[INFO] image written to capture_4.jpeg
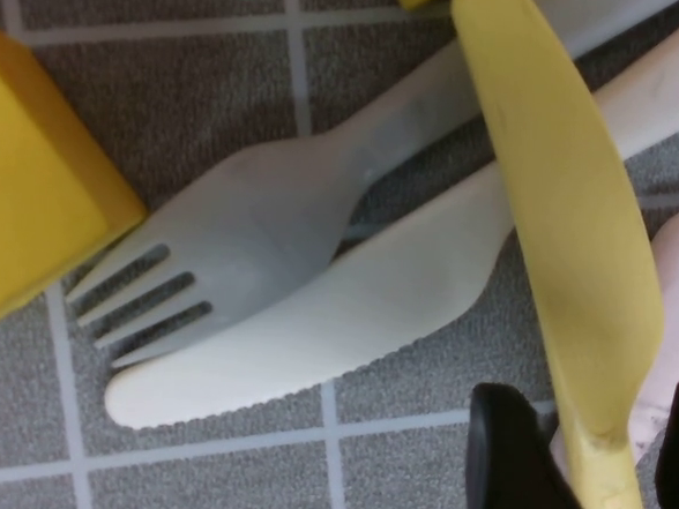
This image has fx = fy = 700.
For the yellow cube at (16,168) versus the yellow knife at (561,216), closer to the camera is the yellow cube.
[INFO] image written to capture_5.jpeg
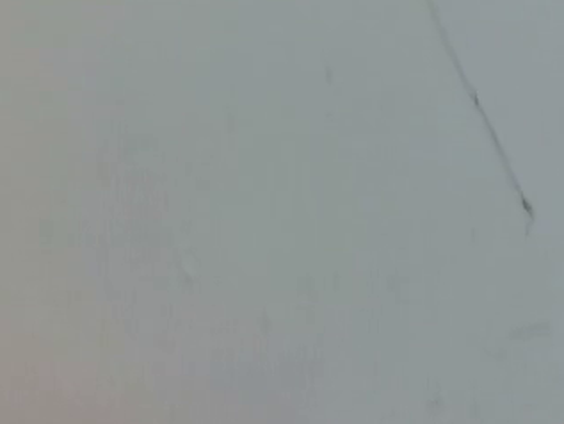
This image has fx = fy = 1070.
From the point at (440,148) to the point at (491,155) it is 0.9 inches.
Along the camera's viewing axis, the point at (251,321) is 11.3 inches out.
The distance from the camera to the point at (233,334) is 11.2 inches.
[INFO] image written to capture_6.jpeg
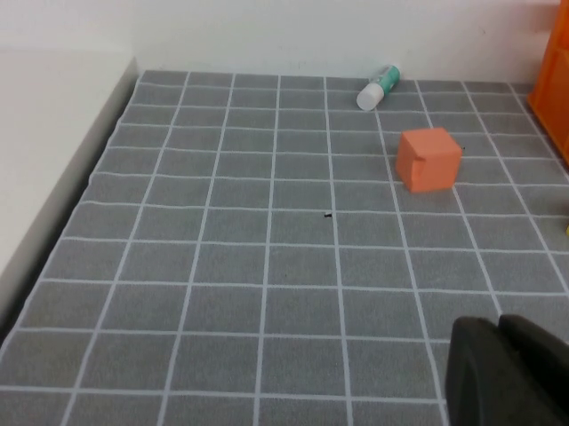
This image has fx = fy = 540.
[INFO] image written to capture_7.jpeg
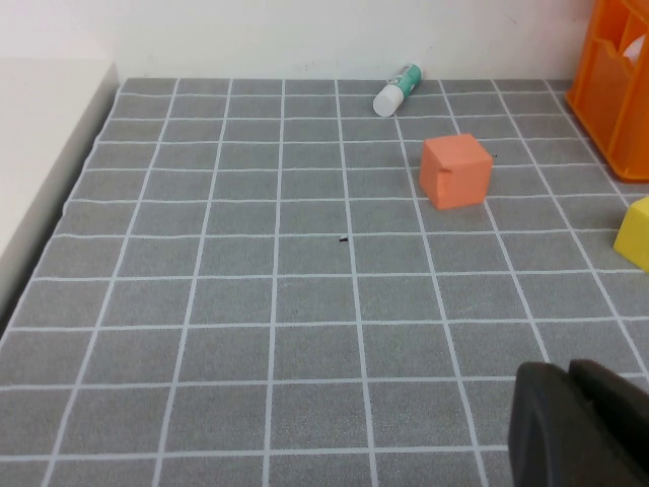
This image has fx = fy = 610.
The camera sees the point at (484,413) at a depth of 12.0 inches.
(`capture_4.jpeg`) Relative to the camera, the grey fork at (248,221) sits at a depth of 5.3 inches.
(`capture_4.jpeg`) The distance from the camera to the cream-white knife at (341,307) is 5.6 inches.
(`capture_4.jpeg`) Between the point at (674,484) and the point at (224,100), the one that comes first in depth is the point at (674,484).
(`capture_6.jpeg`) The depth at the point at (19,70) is 21.9 inches.
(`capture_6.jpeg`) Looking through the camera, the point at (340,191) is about 17.0 inches away.
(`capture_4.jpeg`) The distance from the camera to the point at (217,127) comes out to 5.4 inches.
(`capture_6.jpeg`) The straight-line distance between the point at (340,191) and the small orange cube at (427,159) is 2.8 inches.
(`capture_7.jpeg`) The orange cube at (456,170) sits 16.1 inches from the camera.
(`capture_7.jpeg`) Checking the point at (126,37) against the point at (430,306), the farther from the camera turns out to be the point at (126,37).
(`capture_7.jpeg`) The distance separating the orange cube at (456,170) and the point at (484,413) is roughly 6.7 inches.
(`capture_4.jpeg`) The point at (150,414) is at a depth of 5.5 inches.
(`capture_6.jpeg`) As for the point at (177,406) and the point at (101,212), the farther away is the point at (101,212).
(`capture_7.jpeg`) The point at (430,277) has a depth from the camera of 14.9 inches.
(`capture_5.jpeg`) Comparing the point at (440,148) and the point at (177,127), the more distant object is the point at (440,148).
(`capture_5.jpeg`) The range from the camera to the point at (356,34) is 10.9 inches.
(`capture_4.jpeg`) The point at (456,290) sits 5.7 inches from the camera.
